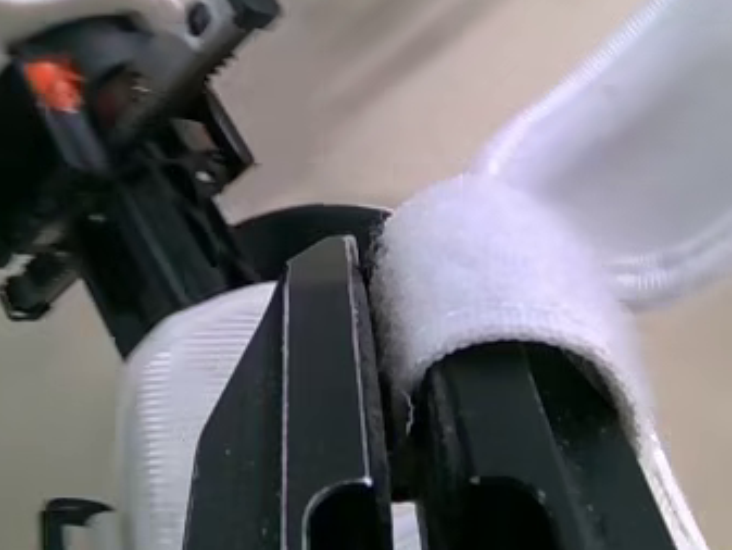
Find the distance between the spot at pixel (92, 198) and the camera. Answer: about 0.169 metres
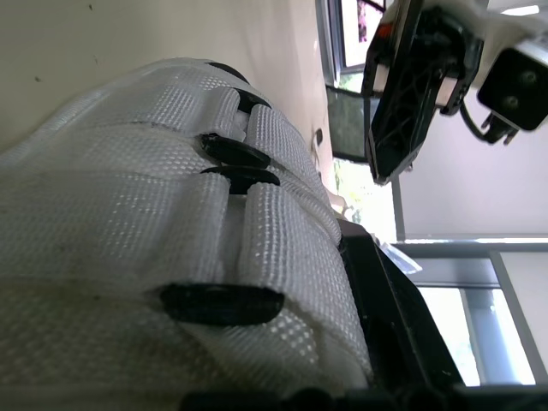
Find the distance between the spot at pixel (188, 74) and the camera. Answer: about 0.091 metres
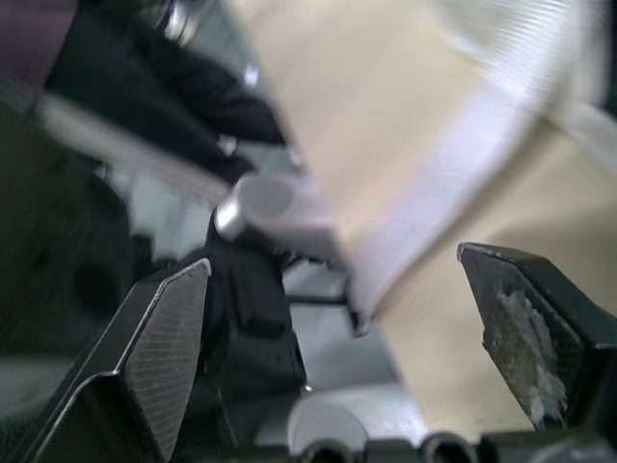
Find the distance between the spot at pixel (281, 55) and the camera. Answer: about 0.270 metres
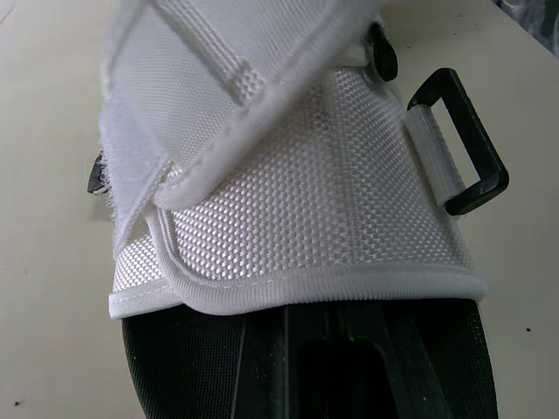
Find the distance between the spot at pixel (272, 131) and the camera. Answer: about 0.069 metres
